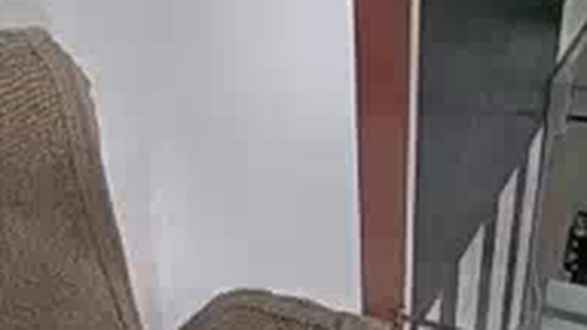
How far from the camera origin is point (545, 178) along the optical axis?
621.7 centimetres

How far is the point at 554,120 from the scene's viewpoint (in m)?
6.092

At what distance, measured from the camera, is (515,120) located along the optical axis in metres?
4.858

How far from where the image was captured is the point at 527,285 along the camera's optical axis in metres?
6.408

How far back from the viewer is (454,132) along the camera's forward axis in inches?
143.87

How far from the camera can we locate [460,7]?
339.5cm

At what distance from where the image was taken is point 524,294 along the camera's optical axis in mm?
6392

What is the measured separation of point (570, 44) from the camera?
607.9 centimetres

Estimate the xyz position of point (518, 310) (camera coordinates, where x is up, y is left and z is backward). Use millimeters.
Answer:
(-1291, -1924, -6213)

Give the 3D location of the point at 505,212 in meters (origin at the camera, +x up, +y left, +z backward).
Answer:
(-0.354, -1.484, -5.125)

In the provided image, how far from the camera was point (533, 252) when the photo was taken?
250.93 inches
